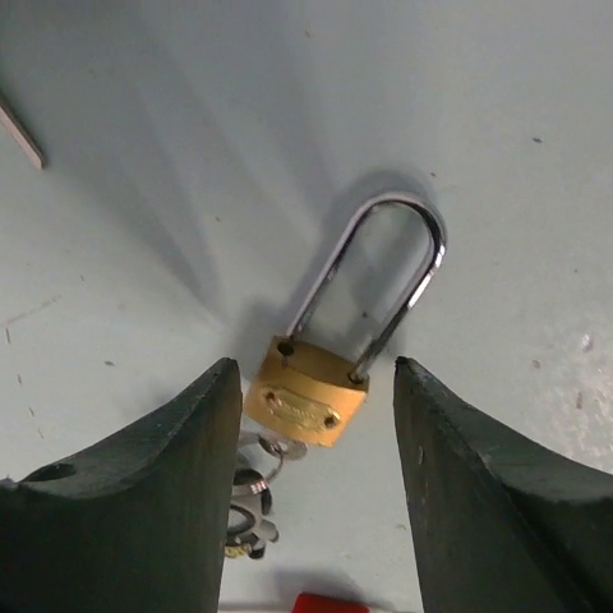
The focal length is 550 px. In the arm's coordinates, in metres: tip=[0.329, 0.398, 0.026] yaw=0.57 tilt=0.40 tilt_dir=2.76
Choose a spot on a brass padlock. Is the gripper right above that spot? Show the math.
Brass padlock: at (309, 386)
Spot straight below the gripper: (317, 371)
Gap right in the image ≈ -0.001 m
Gap up in the image ≈ -0.004 m
Image right, in the arm's axes = (cos(yaw), sin(yaw)) = (cos(0.57), sin(0.57)) = (0.842, 0.540)
Image up, in the arm's axes = (-sin(yaw), cos(yaw)) = (-0.540, 0.842)
Move = gap right * image right + gap up * image up = -0.001 * (0.842, 0.540) + (-0.004) * (-0.540, 0.842) = (0.001, -0.004) m
Goal = tip + move = (0.329, 0.398) + (0.001, -0.004) = (0.330, 0.394) m
Length of the move = sqrt(0.001^2 + (-0.004)^2) = 0.004 m
Lined up (within 0.02 m)? 0.004 < 0.02, so yes
